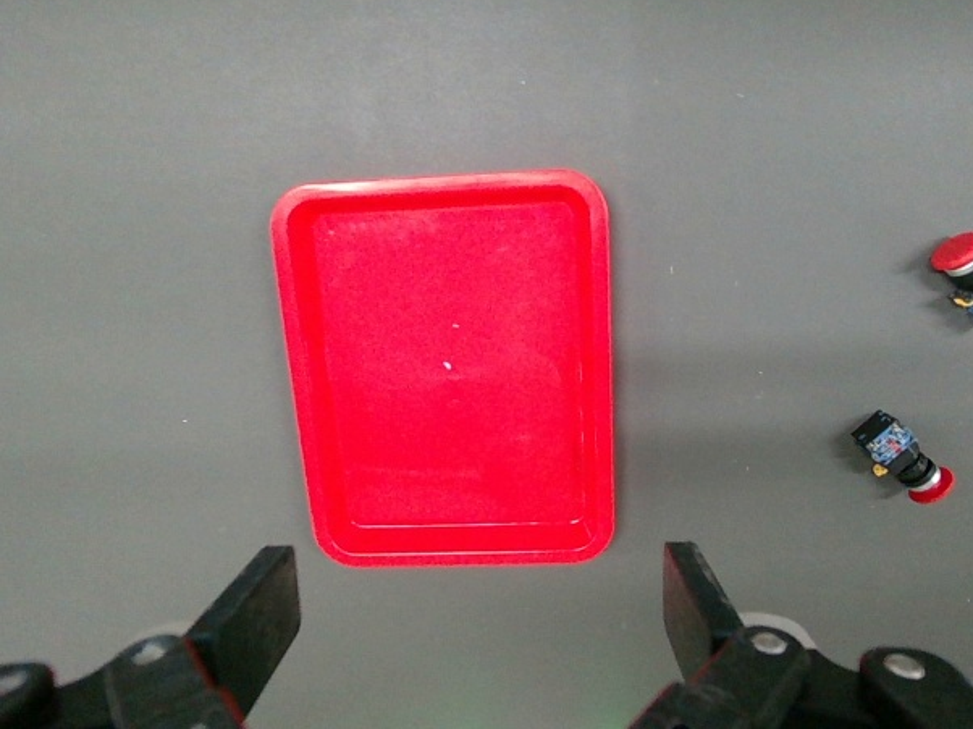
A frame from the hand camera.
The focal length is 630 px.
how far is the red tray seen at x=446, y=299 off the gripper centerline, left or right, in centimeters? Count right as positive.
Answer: -5.3
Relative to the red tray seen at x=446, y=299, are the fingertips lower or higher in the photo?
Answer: lower
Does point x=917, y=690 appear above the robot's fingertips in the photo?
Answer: no
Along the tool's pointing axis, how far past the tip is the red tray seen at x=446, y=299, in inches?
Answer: 14.6
